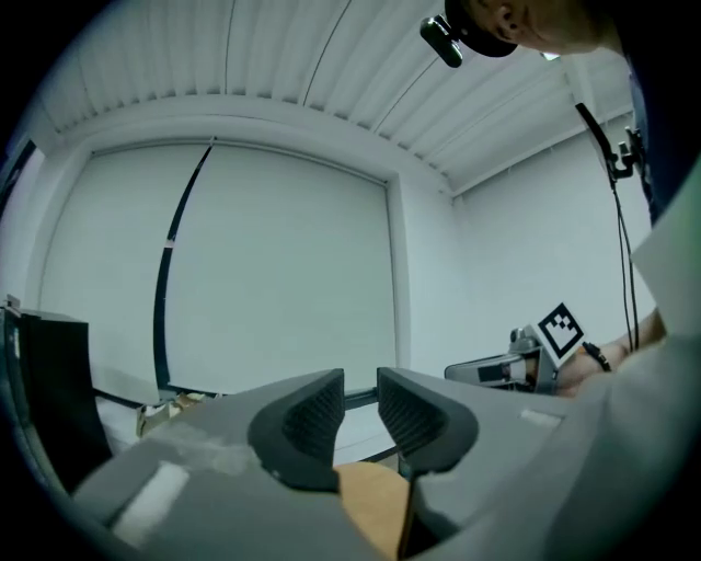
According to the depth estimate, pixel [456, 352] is 1.4 meters from the camera.
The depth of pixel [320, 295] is 1.1 meters.
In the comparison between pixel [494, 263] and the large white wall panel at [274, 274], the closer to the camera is the large white wall panel at [274, 274].
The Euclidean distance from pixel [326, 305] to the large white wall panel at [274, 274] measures 0.4 meters.
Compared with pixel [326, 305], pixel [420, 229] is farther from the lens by 0.3 meters.
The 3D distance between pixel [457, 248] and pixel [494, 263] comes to 0.4 meters.
